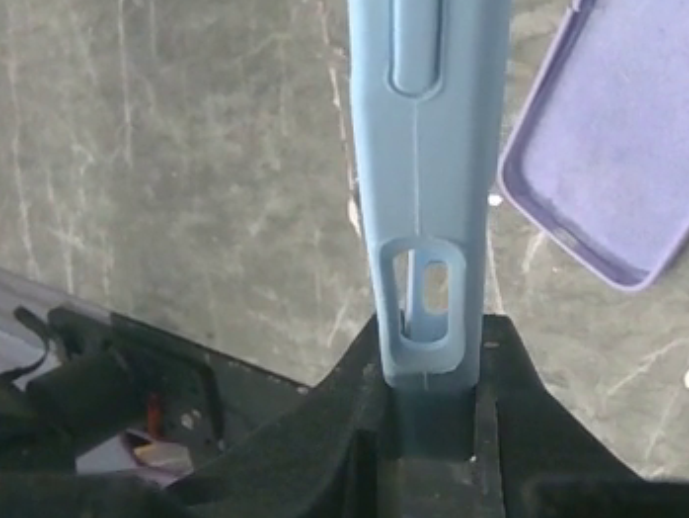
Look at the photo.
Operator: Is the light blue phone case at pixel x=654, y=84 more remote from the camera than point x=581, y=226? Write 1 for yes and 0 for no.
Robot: 0
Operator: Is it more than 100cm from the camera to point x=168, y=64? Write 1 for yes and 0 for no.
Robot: 0
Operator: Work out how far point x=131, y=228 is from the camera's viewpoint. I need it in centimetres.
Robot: 58.4
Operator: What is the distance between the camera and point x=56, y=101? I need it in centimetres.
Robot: 59.1
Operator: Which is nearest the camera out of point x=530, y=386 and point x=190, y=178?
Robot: point x=530, y=386
